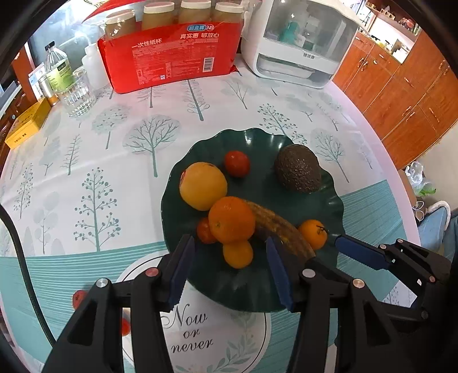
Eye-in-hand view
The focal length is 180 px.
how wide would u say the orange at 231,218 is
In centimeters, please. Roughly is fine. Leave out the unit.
4

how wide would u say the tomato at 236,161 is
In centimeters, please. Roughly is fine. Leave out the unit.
3

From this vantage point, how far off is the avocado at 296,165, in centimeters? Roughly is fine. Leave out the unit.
20

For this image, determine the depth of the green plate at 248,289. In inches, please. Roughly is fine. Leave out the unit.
7

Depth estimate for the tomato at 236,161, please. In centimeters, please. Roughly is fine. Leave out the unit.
22

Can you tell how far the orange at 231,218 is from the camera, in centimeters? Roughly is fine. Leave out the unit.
15

